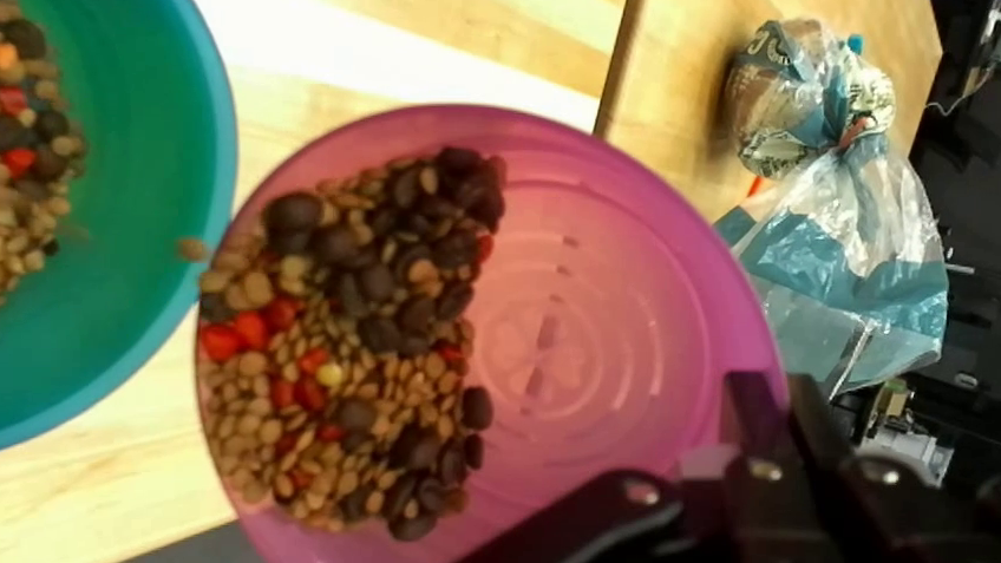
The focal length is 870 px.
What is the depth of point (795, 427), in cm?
14.5
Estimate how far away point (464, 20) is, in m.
0.37
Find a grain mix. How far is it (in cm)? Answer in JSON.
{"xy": [347, 417], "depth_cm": 17.7}
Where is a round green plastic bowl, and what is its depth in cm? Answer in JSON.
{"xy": [90, 316], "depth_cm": 21.4}
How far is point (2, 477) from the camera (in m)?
0.25
